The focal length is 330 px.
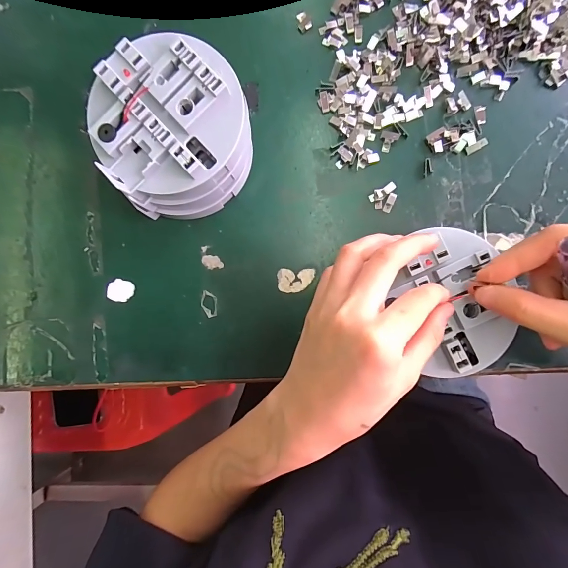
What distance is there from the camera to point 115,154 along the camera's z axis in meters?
0.216

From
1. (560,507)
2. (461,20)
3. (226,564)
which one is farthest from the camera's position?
(461,20)

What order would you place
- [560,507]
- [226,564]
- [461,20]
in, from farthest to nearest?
[461,20], [560,507], [226,564]

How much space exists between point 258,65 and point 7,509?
1.411 feet

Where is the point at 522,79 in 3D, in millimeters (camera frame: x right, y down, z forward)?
(180, -155, 252)

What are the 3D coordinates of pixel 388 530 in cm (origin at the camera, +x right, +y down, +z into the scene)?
(6.1, 14.4, 19.4)

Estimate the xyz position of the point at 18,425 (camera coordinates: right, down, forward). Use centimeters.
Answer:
(-23.9, 12.7, 30.0)

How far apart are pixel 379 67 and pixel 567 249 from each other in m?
0.188

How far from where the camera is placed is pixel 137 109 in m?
0.211

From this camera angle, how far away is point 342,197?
0.258 meters

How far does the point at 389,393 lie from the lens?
7.33 inches

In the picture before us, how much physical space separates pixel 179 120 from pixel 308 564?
0.879ft

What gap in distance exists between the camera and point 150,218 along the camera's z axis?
0.259 m

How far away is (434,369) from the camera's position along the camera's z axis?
0.232 meters

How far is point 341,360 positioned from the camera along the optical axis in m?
0.178

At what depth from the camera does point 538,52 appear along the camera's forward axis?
25.0cm

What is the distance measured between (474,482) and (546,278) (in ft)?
0.465

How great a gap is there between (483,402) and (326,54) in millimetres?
409

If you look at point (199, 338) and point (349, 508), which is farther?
point (199, 338)

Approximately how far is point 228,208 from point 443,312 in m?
0.171

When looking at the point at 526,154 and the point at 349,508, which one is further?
the point at 526,154

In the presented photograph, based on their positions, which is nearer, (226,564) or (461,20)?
(226,564)

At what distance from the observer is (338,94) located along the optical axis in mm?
257
